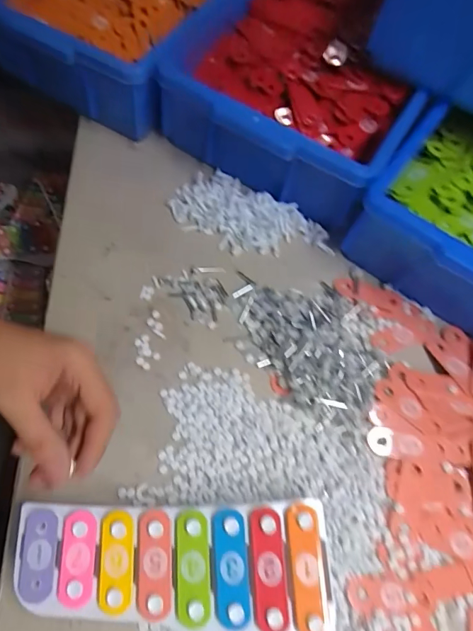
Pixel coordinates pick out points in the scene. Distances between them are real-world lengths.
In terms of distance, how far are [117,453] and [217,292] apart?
0.183 metres

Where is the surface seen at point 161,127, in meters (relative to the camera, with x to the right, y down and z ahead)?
(-0.094, -0.220, 0.482)

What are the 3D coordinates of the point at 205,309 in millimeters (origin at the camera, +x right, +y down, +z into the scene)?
(-36, -6, 413)

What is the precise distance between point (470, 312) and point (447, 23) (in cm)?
24.5

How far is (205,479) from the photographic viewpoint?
1.125 ft

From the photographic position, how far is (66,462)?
0.244m

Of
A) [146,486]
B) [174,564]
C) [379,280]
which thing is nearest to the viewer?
[174,564]

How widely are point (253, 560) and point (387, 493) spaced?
5.14 inches

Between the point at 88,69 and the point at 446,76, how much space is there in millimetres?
338

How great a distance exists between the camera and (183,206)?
45.7 centimetres

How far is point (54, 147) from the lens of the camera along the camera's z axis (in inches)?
37.40

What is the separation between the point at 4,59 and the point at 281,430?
0.526 meters

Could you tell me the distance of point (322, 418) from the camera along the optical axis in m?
0.380

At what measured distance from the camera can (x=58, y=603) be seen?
0.262 metres

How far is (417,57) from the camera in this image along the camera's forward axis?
16.26 inches

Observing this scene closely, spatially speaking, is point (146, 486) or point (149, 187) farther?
point (149, 187)

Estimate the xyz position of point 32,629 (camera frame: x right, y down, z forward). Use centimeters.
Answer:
(-15.2, 23.1, 27.5)

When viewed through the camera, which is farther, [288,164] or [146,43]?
[146,43]

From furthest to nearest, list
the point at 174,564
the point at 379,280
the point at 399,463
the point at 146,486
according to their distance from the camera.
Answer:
the point at 379,280, the point at 399,463, the point at 146,486, the point at 174,564

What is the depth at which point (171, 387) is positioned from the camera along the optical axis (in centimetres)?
37.1

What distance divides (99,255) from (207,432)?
21.3 cm

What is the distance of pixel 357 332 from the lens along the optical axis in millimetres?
430

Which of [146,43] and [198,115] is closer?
[198,115]
